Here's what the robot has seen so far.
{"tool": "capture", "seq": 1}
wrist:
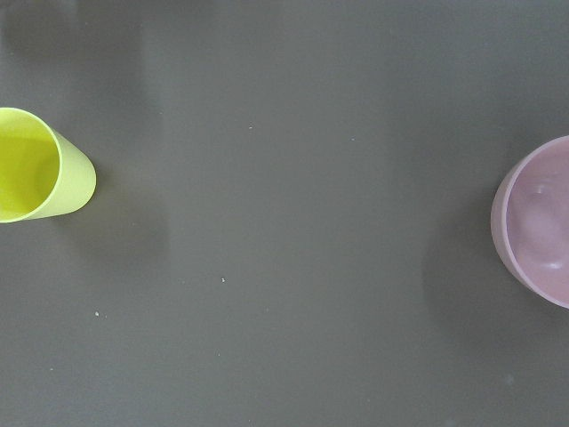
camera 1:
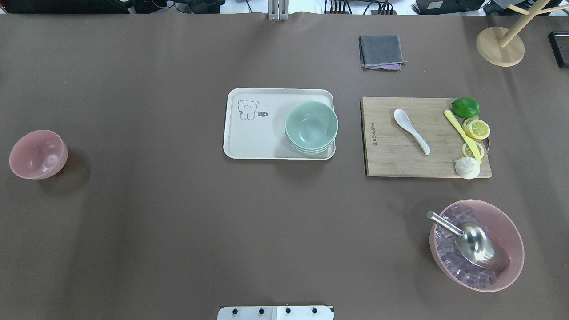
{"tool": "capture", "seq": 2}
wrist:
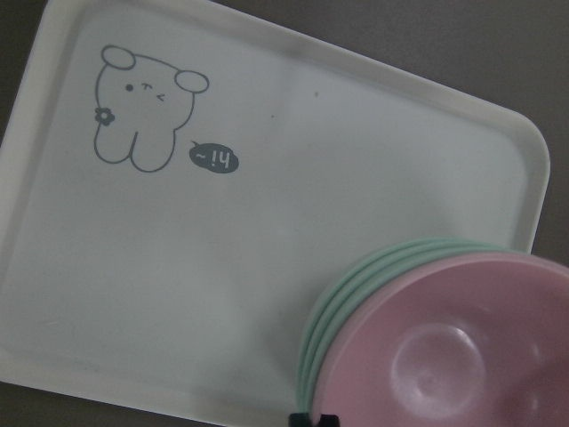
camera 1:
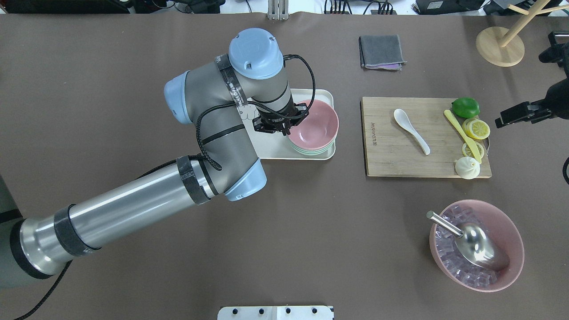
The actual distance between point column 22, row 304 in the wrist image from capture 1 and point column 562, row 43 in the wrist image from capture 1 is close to 52 centimeters.
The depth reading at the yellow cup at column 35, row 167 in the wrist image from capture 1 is 33 centimeters.
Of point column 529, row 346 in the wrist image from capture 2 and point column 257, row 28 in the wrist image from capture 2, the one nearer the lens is point column 529, row 346 in the wrist image from capture 2.
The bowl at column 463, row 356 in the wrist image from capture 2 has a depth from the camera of 22 centimeters.
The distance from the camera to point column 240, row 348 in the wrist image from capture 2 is 24 centimeters.
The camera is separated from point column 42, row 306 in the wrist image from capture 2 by 22 centimeters.
